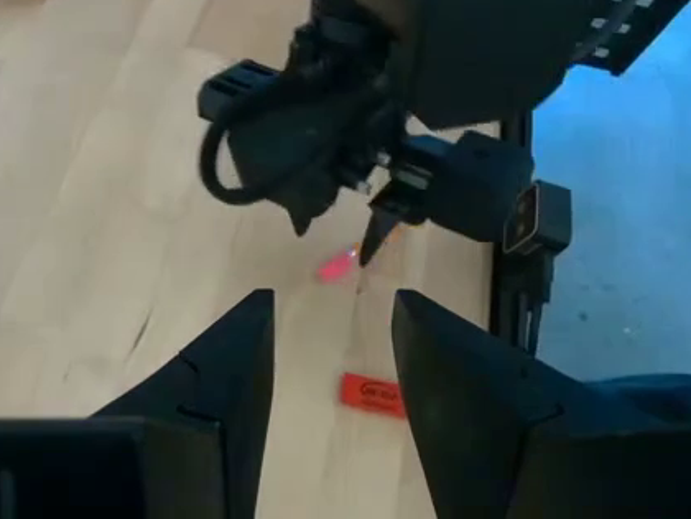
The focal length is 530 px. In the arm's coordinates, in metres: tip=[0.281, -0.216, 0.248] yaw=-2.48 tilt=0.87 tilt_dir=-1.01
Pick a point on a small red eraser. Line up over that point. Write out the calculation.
Small red eraser: at (369, 394)
Going straight down, the gripper lands at: (252, 458)
Error right in the image ≈ 0.074 m
Error up in the image ≈ 0.038 m
Image right, in the arm's axes = (cos(yaw), sin(yaw)) = (cos(-2.48), sin(-2.48)) = (-0.789, -0.614)
Image up, in the arm's axes = (-sin(yaw), cos(yaw)) = (0.614, -0.789)
Move = error right × image right + error up × image up = 0.074 × (-0.789, -0.614) + 0.038 × (0.614, -0.789) = (-0.035, -0.075) m
New position = tip + move = (0.281, -0.216) + (-0.035, -0.075) = (0.246, -0.291) m
Length of the move = √((-0.035)² + (-0.075)²) = 0.083 m
Lined up already (within 0.02 m)? 0.083 ≥ 0.02, so no
